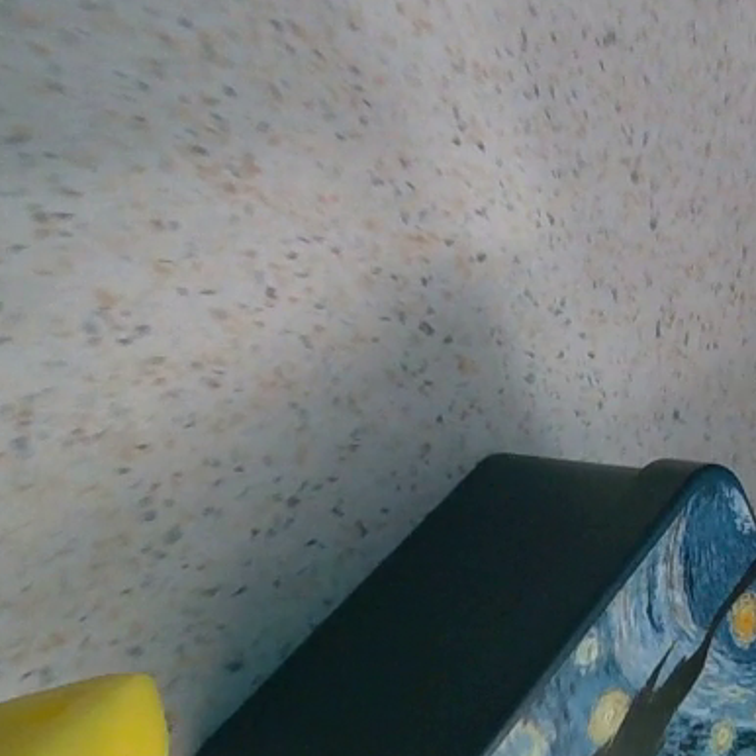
Operator: What distance separates the blue swirl-painted tin box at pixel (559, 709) from the camera?
1. 31.0 cm
2. 14.1 cm
3. 2.9 cm
4. 6.4 cm
Robot: 2
Operator: How much left-right adjustment before the fingers are lined up with the blue swirl-painted tin box (centimeters)?
Robot: 1.3 cm right
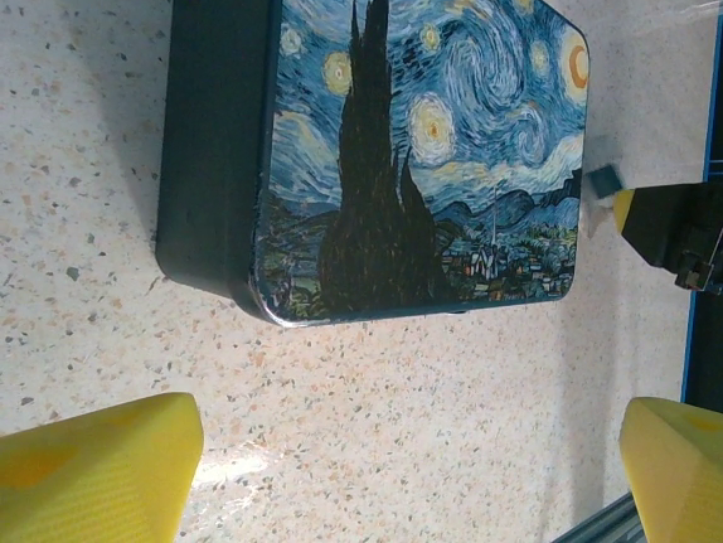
Operator: What distance separates the lid from the camera?
1. 31.5 cm
2. 15.9 cm
Robot: 2
Operator: How much left-right adjustment before the fingers are lined up with the lid (centimeters)?
Robot: 0.3 cm right
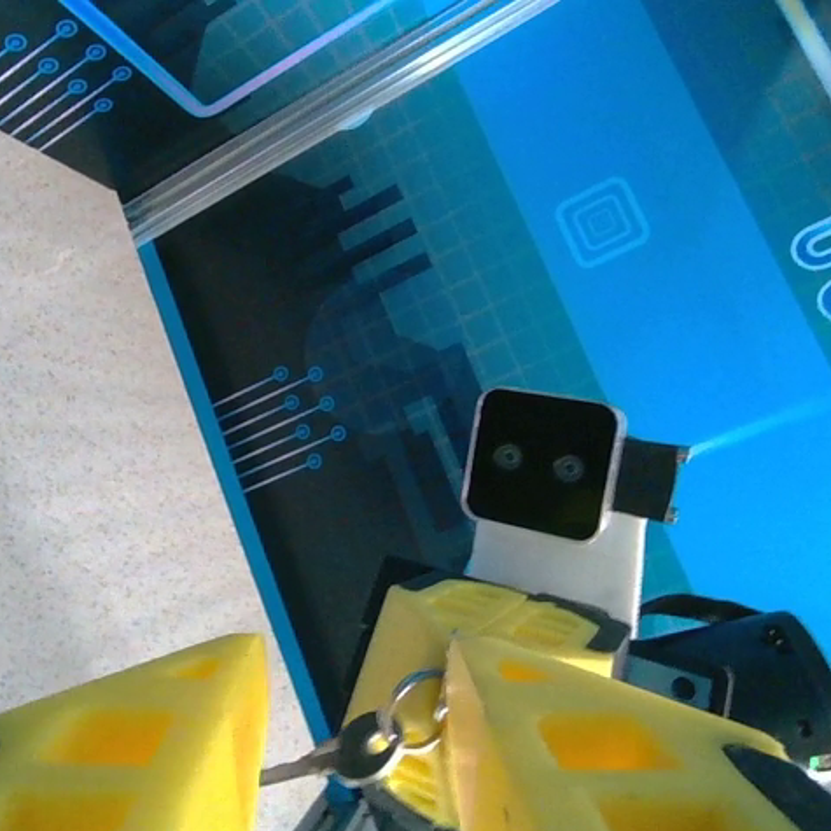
Operator: What distance separates the key at pixel (357, 756) from the camera?
1. 6.9 cm
2. 13.9 cm
3. 27.8 cm
Robot: 2
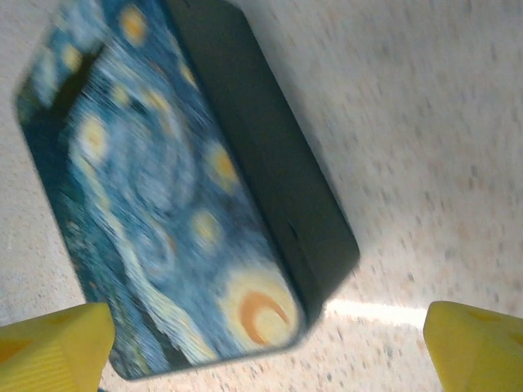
Operator: What distance separates the blue swirl-painted tin box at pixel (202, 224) from the camera?
1. 11.9 cm
2. 6.3 cm
Robot: 1
